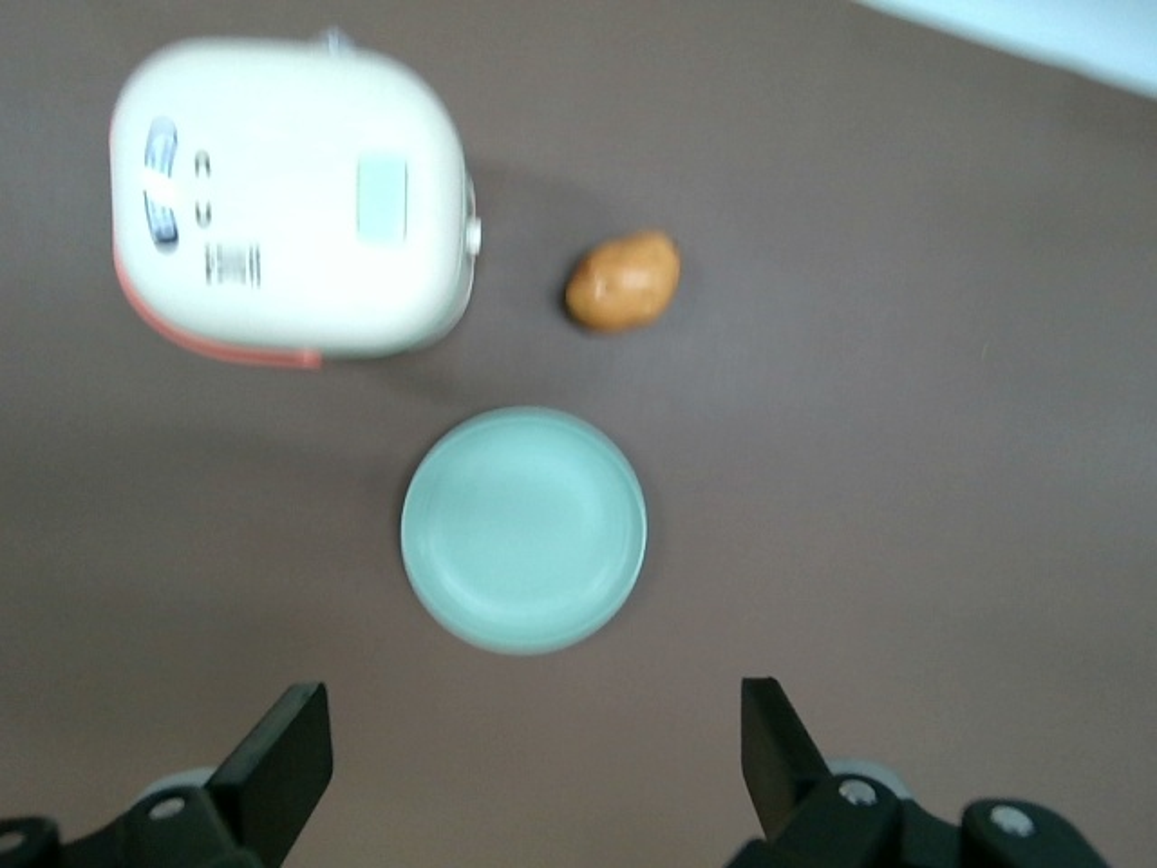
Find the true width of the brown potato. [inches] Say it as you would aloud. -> Three inches.
